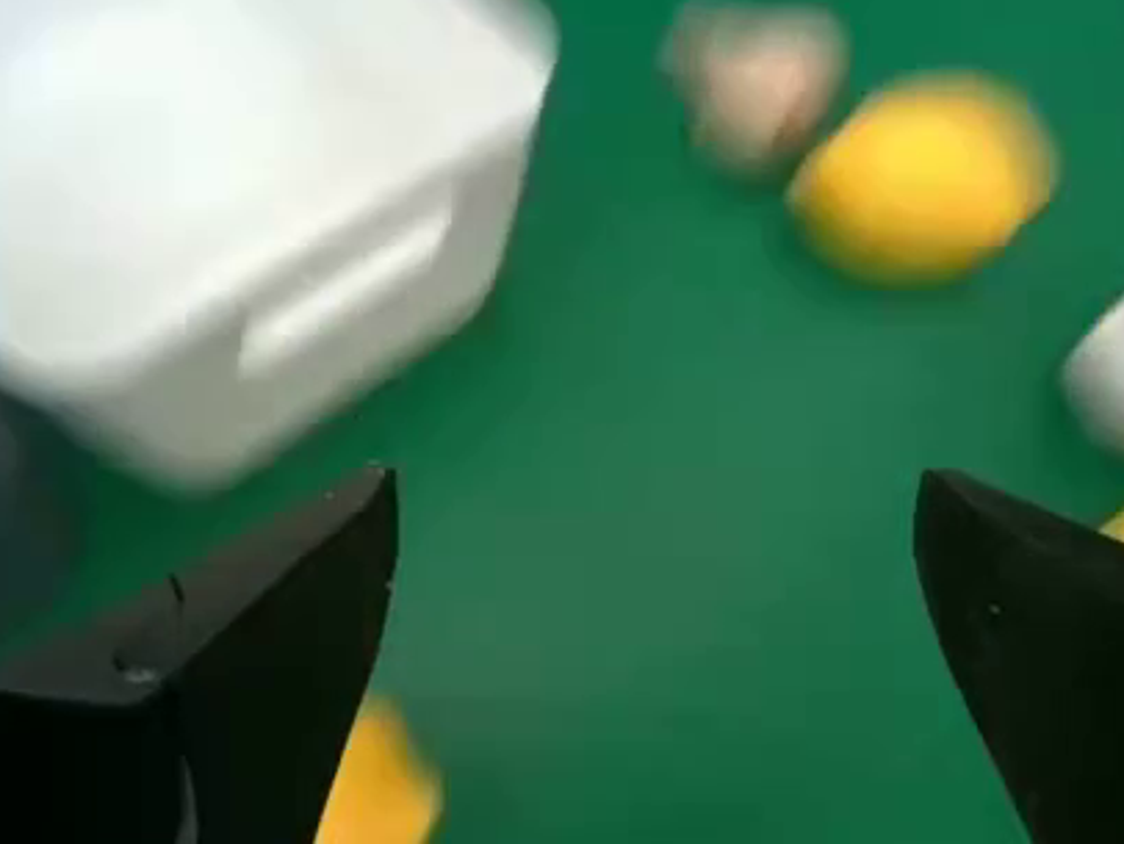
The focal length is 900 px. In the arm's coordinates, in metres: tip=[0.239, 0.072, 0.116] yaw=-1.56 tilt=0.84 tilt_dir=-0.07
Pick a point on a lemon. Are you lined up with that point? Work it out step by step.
Lemon: pixel (380, 776)
Going straight down, the gripper lands at: (541, 677)
Gap right in the image: about -0.037 m
Gap up in the image: about -0.024 m
Image right, in the arm's axes = (cos(yaw), sin(yaw)) = (cos(-1.56), sin(-1.56)) = (0.011, -1.000)
Image up, in the arm's axes = (-sin(yaw), cos(yaw)) = (1.000, 0.011)
Move = gap right * image right + gap up * image up = -0.037 * (0.011, -1.000) + (-0.024) * (1.000, 0.011) = (-0.024, 0.037) m
Target = tip + move = (0.239, 0.072) + (-0.024, 0.037) = (0.215, 0.109) m
Distance to move = sqrt((-0.024)^2 + 0.037^2) = 0.044 m
Lined up (within 0.02 m)? 0.044 >= 0.02, so no
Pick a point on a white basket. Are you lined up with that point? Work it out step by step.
White basket: pixel (153, 125)
Going straight down, the gripper lands at: (541, 677)
Gap right in the image: about -0.099 m
Gap up in the image: about 0.113 m
Image right, in the arm's axes = (cos(yaw), sin(yaw)) = (cos(-1.56), sin(-1.56)) = (0.011, -1.000)
Image up, in the arm's axes = (-sin(yaw), cos(yaw)) = (1.000, 0.011)
Move = gap right * image right + gap up * image up = -0.099 * (0.011, -1.000) + 0.113 * (1.000, 0.011) = (0.112, 0.100) m
Target = tip + move = (0.239, 0.072) + (0.112, 0.100) = (0.351, 0.172) m
Distance to move = sqrt(0.112^2 + 0.100^2) = 0.150 m
Lined up (within 0.02 m)? 0.150 >= 0.02, so no
